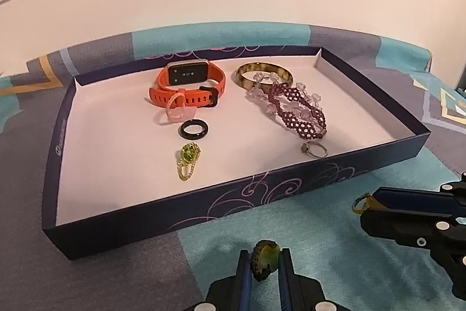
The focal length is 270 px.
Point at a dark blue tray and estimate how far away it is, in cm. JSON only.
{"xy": [218, 192], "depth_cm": 13.5}
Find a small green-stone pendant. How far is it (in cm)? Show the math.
Location: (265, 256)
Endpoints: (261, 281), (267, 240)
Size in the image = √((267 − 261)² + (281 − 240)²) = 41 px
Real size ≈ 2.1 cm
Depth = focal length × real size ÷ size in the image = 270 × 2.1 ÷ 41 = 13.8 cm
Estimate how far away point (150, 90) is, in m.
0.209
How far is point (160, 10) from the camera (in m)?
0.257
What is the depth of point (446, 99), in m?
0.361
